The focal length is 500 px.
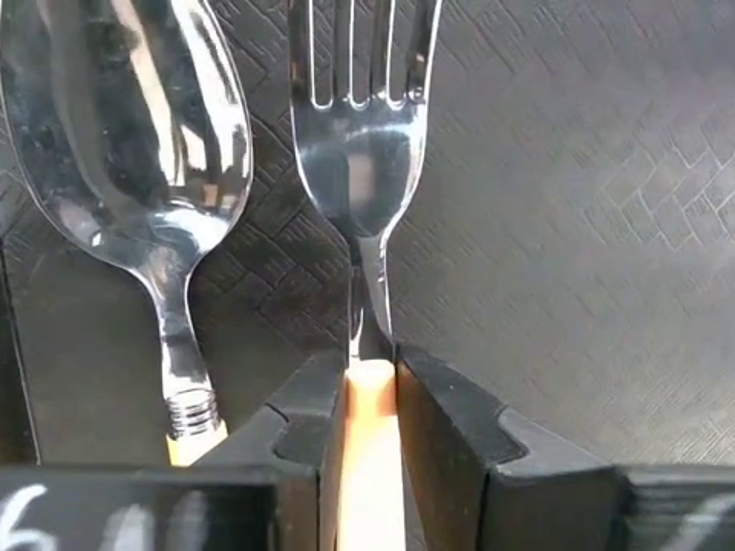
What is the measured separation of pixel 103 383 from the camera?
0.358ft

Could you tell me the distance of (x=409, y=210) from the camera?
0.123 m

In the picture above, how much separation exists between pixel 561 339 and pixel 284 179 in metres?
0.093

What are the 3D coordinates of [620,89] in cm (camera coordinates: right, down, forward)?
(6.5, -4.8, 13.3)

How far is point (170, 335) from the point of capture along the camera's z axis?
10.9cm

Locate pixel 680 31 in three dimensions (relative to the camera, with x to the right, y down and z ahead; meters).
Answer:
(0.081, -0.063, 0.134)

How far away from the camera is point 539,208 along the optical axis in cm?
13.4

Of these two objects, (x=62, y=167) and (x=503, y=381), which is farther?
(x=503, y=381)

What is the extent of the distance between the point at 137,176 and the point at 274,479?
76mm

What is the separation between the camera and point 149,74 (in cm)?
8.6

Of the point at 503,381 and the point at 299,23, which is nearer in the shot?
the point at 299,23

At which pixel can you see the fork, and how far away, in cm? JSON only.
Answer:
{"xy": [363, 138], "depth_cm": 9.0}

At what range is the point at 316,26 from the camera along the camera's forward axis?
9.3 centimetres

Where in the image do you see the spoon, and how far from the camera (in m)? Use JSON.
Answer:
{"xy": [127, 153], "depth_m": 0.089}

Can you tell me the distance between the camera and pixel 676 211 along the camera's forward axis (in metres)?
0.150

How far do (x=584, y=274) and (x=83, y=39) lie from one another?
0.437 feet

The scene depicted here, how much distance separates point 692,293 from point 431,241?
92 mm

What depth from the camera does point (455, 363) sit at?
0.139m

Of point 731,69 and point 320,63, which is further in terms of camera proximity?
point 731,69
